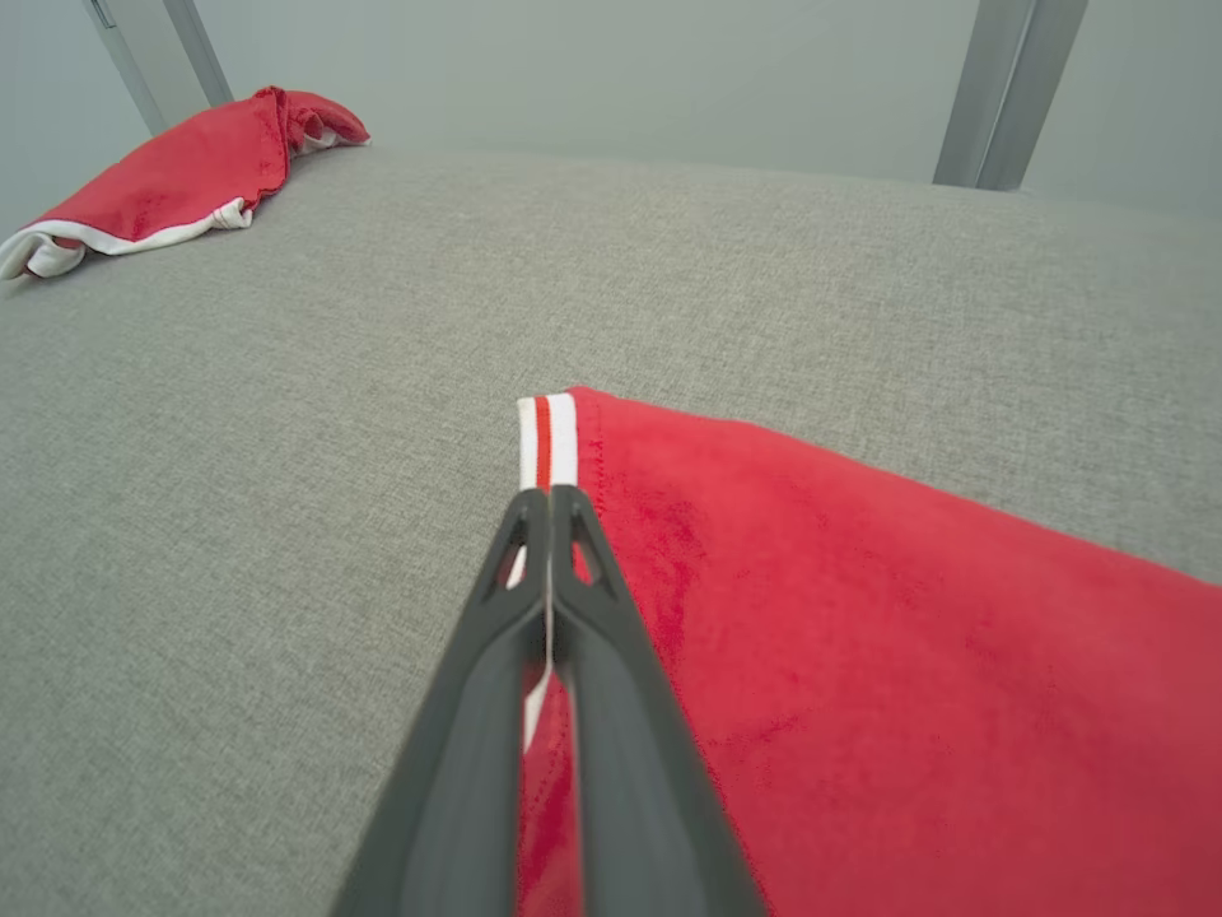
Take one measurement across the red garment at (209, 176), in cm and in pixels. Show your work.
True size ≈ 23.2 cm
Edge pixels: (34, 274), (339, 104)
Size in the image = sqrt((339 - 34)^2 + (274 - 104)^2) = 349 px
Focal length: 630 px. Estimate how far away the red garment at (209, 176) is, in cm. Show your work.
Depth = focal length * true size / size in the image = 630 * 23.2 / 349 = 41.9 cm
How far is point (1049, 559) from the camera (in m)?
0.140
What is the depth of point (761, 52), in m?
0.550
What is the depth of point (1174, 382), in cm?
18.4
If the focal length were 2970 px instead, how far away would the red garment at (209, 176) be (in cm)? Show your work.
Depth = focal length * true size / size in the image = 2970 * 23.2 / 349 = 197.4 cm
